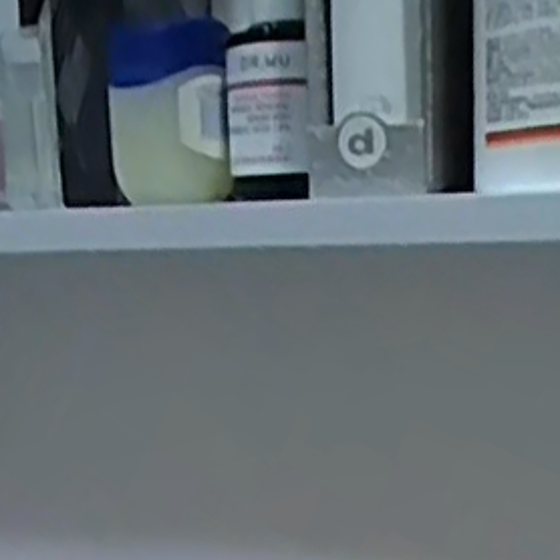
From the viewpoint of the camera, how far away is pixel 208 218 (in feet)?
1.18

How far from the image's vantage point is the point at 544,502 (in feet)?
2.02

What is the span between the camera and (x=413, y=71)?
1.156 ft

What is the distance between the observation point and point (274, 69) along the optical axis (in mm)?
378

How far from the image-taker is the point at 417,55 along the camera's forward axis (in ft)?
1.15

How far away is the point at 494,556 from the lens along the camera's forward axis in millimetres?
604

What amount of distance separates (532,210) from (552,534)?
33.6cm

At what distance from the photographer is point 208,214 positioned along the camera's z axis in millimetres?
360

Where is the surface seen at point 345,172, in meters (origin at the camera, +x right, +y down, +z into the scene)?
(0.020, -0.033, 0.357)

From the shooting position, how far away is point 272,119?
38.1 cm

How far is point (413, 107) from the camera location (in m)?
0.35

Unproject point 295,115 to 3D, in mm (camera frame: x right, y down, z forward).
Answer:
(5, -52, 377)

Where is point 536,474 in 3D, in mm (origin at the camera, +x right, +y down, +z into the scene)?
(139, 106, 617)

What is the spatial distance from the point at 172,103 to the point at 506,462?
32.3 centimetres
